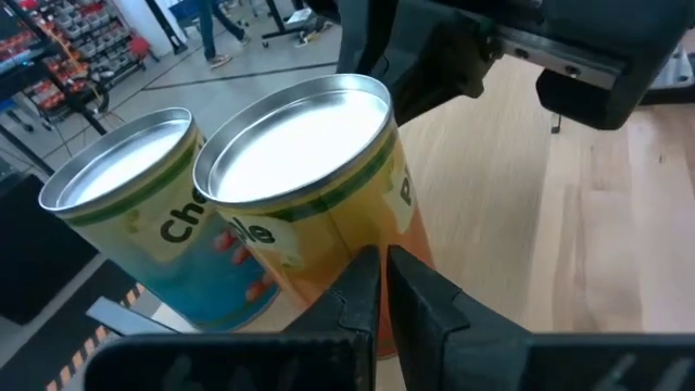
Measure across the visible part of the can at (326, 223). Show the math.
True size ≈ 5.6 cm
Edges: (270, 271), (404, 157)
Apparent size = √((404 - 270)² + (271 - 157)²) = 176 px
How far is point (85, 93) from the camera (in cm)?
350.8
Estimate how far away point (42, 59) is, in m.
2.405
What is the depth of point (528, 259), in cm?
16.2
